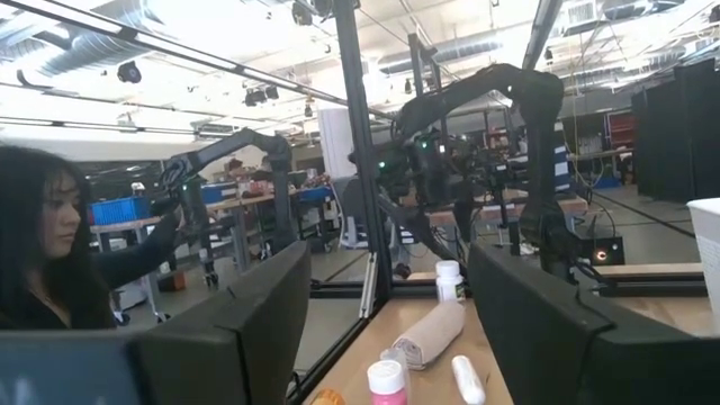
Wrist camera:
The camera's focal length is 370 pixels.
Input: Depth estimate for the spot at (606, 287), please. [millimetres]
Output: about 650 mm
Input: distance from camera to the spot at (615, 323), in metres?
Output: about 0.060 m
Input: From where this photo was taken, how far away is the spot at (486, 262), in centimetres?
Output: about 9.4 cm
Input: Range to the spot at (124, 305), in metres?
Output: about 3.460 m
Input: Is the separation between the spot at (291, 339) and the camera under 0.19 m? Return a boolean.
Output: true
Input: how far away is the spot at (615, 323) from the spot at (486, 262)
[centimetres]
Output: about 3.5 cm
